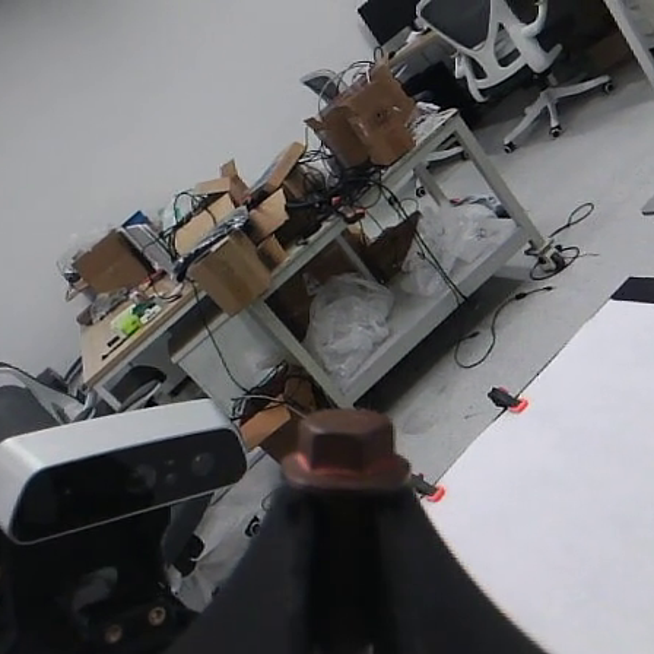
Can you estimate how wide the cardboard box at pixel 231,273 actually is?
(1) 0.21 m (2) 0.14 m (3) 0.10 m (4) 0.06 m
1
Say the depth of the cardboard box at pixel 231,273.
(1) 5.13 m (2) 10.90 m (3) 2.42 m
3
